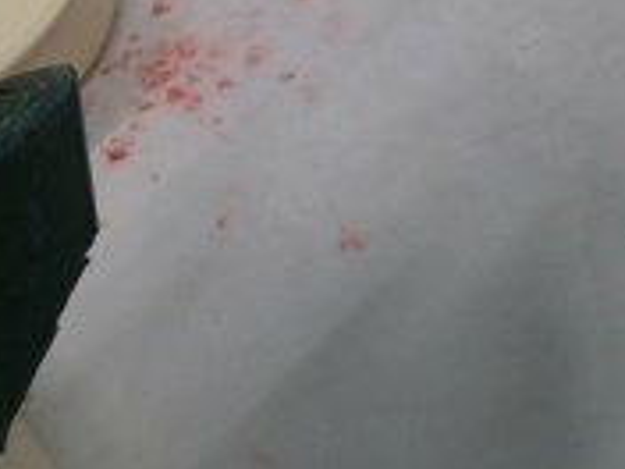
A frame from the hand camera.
distance camera to pixel column 1, row 424 = 8.2 cm
camera range to pixel column 559, row 424 = 11.1 cm
closer to camera (pixel column 118, row 275 vs pixel column 466, row 445) = pixel column 466, row 445
